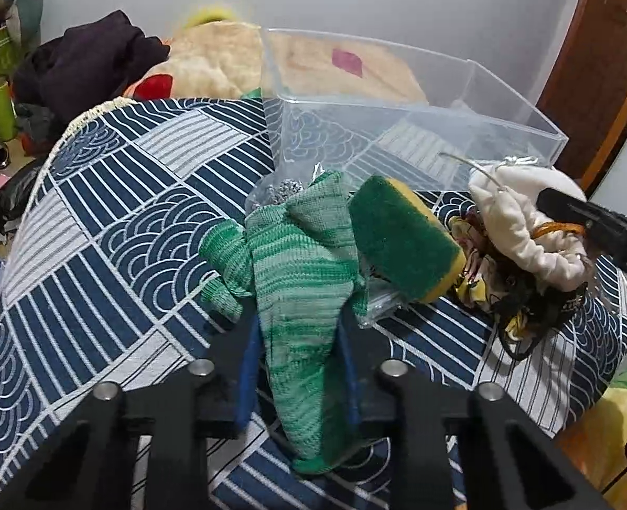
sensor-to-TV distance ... no TV in view
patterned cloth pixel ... (115, 222)
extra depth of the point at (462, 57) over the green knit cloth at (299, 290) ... 136.3 cm
